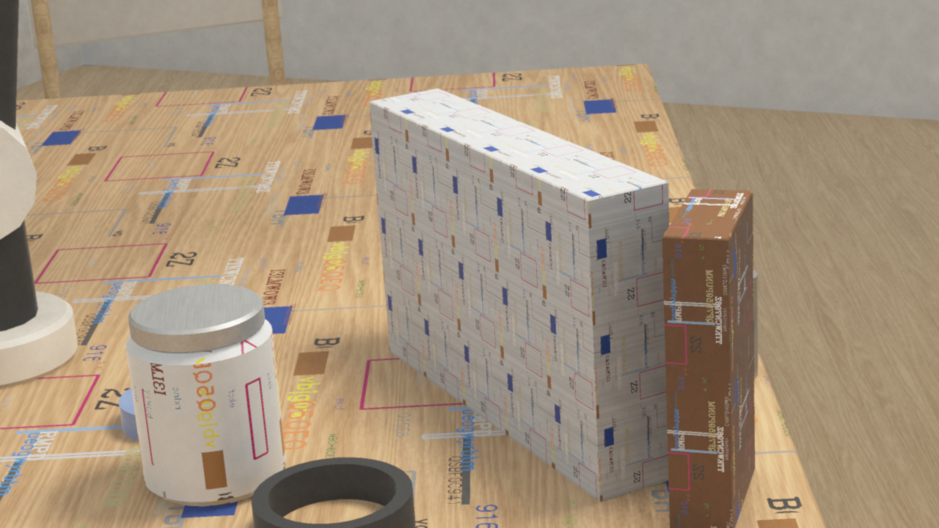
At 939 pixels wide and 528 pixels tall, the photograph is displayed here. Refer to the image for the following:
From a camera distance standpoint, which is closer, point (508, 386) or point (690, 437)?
point (690, 437)

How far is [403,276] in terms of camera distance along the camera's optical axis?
1.247 metres

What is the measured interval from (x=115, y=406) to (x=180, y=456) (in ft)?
0.604

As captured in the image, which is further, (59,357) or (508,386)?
(59,357)

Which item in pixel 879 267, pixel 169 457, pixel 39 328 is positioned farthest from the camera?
pixel 879 267

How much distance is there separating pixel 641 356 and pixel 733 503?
0.332 ft

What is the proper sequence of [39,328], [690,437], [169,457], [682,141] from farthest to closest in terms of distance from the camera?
[682,141] > [39,328] > [169,457] > [690,437]

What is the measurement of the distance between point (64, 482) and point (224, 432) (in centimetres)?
13.4

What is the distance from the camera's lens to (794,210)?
394.6cm

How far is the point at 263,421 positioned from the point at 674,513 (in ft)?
0.842

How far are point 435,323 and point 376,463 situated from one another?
0.553 feet

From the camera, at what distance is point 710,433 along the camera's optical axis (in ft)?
3.251

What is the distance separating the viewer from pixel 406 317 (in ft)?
4.130

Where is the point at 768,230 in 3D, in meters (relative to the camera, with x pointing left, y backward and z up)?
(-0.646, -3.830, 0.072)

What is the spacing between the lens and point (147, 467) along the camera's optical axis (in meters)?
1.091

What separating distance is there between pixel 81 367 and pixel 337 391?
0.207 meters

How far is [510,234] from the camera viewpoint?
3.566 feet

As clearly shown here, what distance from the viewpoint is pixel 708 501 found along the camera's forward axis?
1.006 meters

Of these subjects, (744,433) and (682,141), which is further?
(682,141)

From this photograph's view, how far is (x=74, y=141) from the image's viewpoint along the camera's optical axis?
1.921 m

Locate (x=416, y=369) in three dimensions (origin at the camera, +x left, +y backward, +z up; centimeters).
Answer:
(3.8, -126.2, -7.5)

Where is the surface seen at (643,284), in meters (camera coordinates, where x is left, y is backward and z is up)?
(-0.101, -1.028, -0.012)

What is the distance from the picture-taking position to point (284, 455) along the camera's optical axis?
3.656 feet
